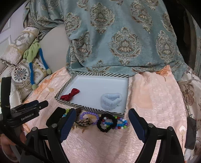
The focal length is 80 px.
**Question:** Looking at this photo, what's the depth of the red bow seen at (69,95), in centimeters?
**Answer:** 34.7

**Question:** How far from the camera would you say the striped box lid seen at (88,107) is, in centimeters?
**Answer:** 26.7

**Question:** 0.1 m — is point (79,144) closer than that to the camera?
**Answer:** No.

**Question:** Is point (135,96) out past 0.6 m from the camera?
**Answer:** No.

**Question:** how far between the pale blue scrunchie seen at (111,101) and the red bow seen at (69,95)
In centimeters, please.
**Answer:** 20.7

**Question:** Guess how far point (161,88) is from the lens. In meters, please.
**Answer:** 0.302

